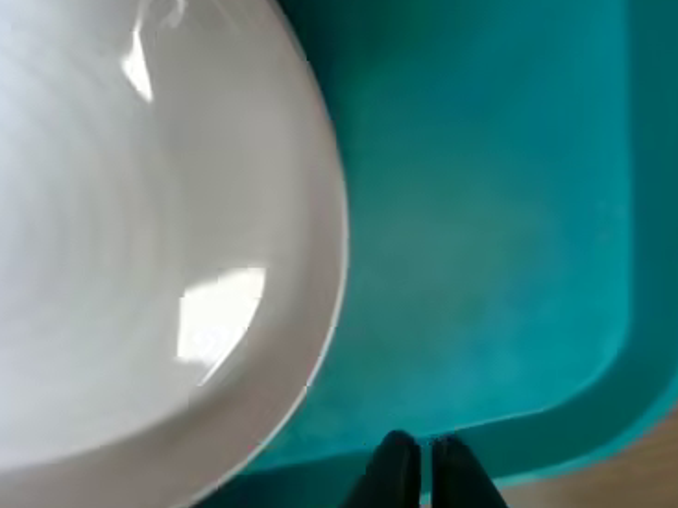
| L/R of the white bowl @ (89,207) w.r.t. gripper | left |
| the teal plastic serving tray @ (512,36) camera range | 13.4 centimeters |
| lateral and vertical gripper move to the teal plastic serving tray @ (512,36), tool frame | right by 2.0 centimeters, up by 5.6 centimeters |
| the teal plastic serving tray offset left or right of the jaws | right by 2.0 centimeters |
